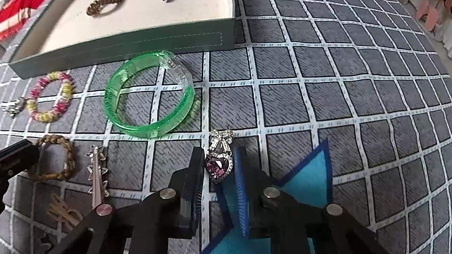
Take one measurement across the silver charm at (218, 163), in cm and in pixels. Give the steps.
True size ~ 3.4 cm
Edge pixels: (218, 183), (219, 131)
Apparent size = sqrt((219 - 218)**2 + (183 - 131)**2) = 52 px
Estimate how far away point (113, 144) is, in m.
0.142
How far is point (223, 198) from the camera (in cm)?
12.1
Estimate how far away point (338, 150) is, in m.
0.131
